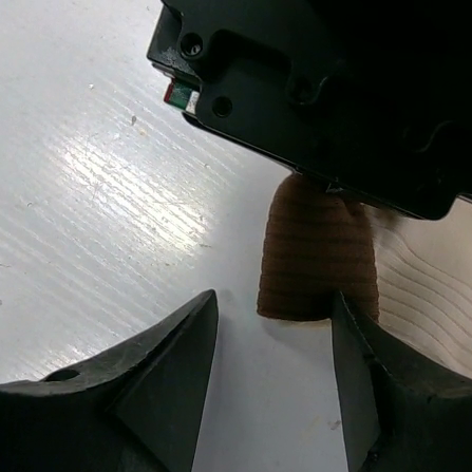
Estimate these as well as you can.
the plain brown roll at (319, 253) sideways distance from gripper: right 16 millimeters
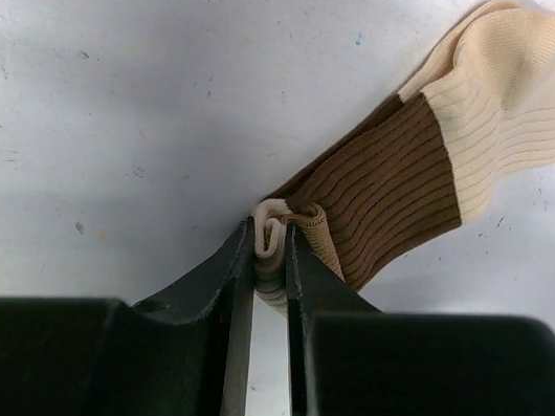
the sock at (518, 90) sideways distance from gripper: right 105 millimeters
